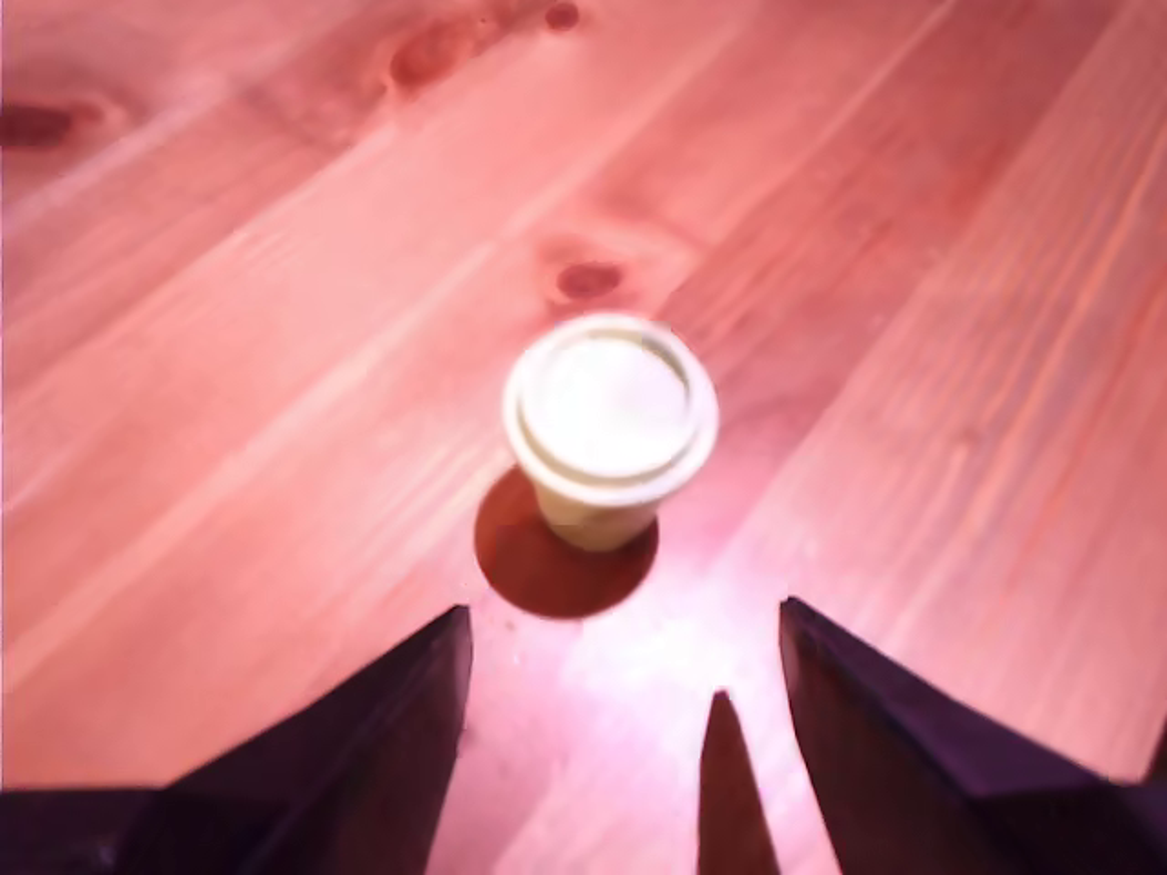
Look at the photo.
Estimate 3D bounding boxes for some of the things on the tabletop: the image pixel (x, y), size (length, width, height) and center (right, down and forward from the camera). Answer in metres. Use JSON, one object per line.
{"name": "white paper cup", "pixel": [608, 416], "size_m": [0.034, 0.034, 0.041], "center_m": [0.003, 0.004, 0.154]}

